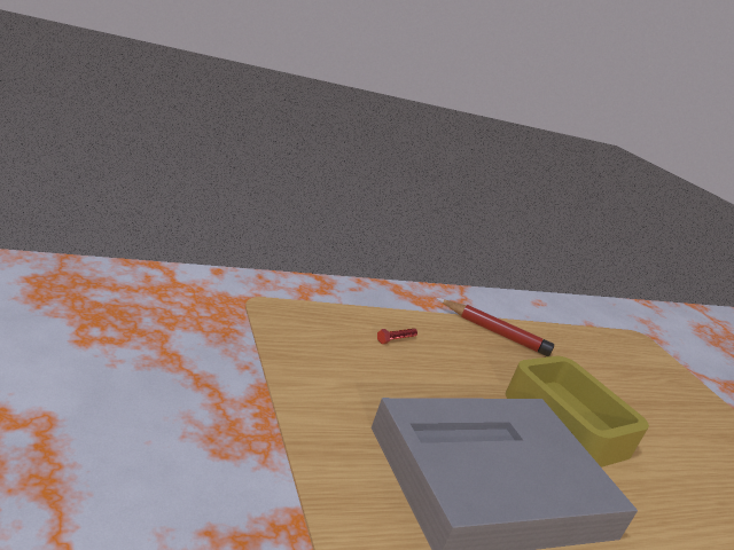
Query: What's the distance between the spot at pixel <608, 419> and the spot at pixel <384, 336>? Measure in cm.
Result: 15.7
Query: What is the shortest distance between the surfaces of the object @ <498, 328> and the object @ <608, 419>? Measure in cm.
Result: 3.7
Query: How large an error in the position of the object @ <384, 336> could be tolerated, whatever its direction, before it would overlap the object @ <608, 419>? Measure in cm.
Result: 7.3
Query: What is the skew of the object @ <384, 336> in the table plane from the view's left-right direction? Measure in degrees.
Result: 36
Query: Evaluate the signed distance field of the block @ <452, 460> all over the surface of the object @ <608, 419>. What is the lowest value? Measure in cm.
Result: 0.4
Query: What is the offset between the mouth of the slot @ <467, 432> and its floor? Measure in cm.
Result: 0.5
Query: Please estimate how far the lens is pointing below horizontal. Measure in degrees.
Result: 24
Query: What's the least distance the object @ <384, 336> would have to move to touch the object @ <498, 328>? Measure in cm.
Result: 6.3
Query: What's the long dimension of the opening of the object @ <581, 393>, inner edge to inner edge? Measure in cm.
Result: 6.5
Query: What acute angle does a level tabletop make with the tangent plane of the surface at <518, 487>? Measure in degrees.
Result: 0
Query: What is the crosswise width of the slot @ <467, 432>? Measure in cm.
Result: 1.5
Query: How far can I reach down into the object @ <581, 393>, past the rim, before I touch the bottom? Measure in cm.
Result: 1.8
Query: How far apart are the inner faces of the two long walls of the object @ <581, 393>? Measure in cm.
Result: 4.3
